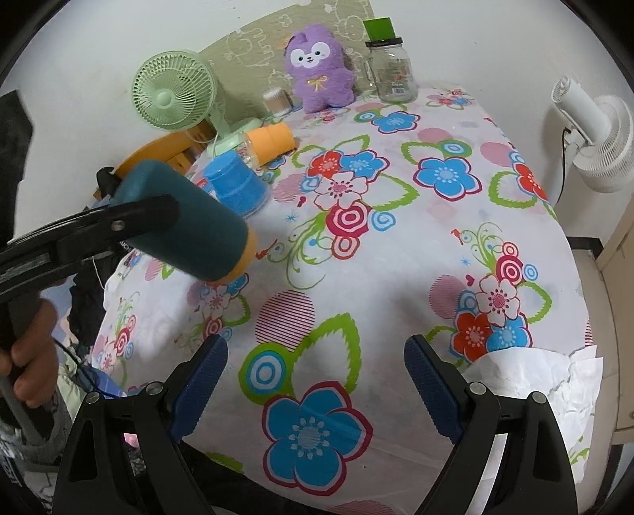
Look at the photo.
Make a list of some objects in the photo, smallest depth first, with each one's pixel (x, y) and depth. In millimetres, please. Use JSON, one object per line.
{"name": "blue plastic cup", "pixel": [235, 186], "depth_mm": 282}
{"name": "orange cup", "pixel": [267, 144], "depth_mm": 349}
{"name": "wooden chair", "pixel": [180, 150], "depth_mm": 682}

